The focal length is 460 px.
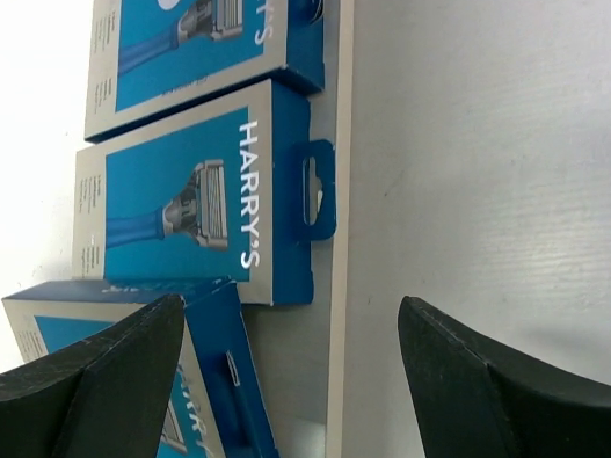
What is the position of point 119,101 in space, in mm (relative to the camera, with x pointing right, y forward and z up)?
(-128, 313, 88)

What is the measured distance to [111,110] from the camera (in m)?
0.317

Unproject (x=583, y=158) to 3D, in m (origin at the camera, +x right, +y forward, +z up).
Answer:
(0.142, 0.236, 0.036)

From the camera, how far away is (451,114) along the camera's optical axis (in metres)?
0.280

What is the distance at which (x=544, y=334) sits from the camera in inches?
9.34

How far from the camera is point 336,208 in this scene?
240 millimetres

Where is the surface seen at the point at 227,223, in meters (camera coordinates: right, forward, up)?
(-0.041, 0.242, 0.003)

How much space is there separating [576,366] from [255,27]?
9.42 inches

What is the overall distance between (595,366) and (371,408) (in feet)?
0.418

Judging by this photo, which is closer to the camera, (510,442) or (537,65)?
(510,442)

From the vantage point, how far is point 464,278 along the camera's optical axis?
26.4cm

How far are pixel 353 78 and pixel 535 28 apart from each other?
11.5 centimetres

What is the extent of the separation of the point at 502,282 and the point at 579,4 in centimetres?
15.2

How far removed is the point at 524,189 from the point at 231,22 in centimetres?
18.6

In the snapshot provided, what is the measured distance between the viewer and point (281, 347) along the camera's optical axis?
25.4 cm

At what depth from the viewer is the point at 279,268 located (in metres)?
0.227

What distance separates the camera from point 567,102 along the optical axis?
24.4 cm

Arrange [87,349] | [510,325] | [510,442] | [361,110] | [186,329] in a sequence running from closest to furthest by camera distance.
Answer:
[510,442] → [87,349] → [186,329] → [510,325] → [361,110]

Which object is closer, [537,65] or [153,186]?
[537,65]

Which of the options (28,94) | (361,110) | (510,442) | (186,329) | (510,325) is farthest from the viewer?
(28,94)

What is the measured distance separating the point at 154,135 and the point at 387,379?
21.2 cm

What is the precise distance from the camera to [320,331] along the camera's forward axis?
0.242 meters

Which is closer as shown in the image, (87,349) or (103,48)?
(87,349)
